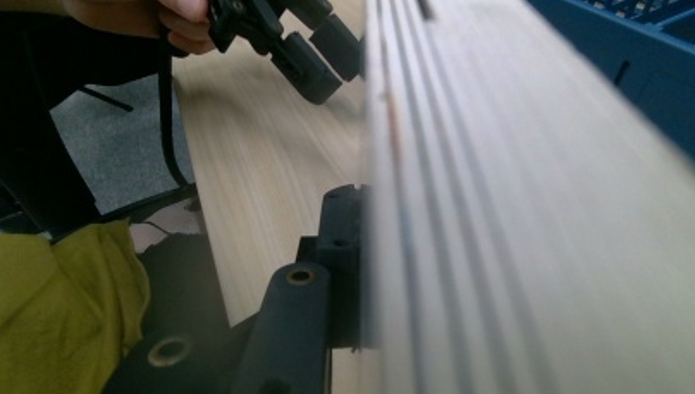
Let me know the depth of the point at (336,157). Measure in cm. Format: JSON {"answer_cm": 24.6}
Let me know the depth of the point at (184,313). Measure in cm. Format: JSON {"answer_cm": 23.9}
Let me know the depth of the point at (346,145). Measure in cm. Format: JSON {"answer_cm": 25.3}
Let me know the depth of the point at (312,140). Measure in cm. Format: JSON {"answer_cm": 25.9}
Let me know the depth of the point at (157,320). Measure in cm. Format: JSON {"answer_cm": 22.9}
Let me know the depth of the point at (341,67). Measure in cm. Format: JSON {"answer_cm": 25.6}
